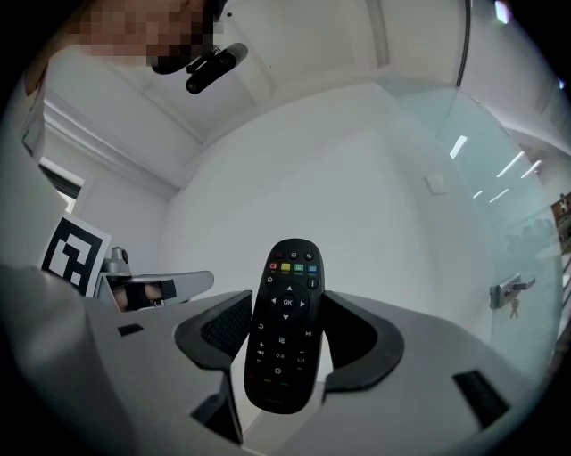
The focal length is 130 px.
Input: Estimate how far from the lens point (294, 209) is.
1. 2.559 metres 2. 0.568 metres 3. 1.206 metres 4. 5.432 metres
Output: 2
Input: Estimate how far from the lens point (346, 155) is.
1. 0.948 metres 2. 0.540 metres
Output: 2
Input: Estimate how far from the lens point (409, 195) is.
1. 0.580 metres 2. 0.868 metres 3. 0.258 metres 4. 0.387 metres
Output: 4
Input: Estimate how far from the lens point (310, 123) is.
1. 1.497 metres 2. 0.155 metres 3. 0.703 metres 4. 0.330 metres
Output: 3
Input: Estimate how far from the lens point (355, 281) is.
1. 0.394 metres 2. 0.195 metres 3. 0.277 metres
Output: 1
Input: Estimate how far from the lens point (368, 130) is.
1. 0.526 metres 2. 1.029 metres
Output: 1
